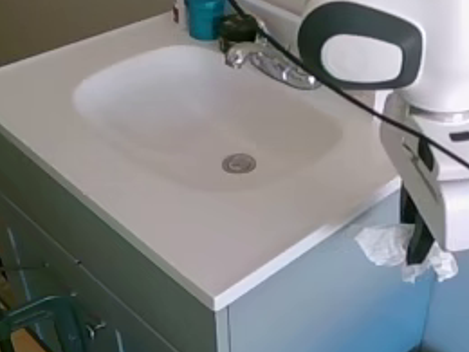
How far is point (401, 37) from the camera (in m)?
0.587
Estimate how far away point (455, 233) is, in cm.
64.9
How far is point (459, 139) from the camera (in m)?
0.634
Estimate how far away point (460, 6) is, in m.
0.582
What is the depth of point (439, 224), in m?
0.662
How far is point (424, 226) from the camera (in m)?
0.740
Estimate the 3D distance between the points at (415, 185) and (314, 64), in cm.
17.8
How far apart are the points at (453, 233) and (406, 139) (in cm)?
9.7
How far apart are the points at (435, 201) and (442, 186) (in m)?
0.038
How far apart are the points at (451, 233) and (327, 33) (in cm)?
21.5
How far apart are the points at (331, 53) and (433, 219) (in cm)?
19.2
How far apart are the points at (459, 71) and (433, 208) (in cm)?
13.6
